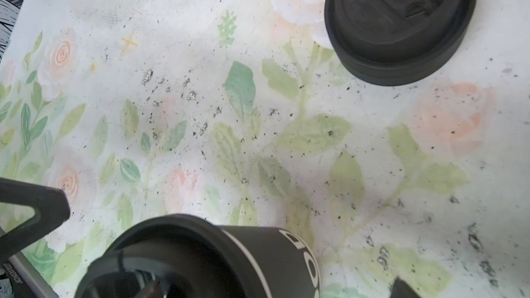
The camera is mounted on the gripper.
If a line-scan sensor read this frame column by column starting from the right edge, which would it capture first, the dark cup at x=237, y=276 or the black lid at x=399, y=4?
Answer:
The black lid
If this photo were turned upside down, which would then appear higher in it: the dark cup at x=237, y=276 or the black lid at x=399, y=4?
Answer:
The dark cup
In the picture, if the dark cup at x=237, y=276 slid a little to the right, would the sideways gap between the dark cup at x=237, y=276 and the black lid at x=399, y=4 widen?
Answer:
No
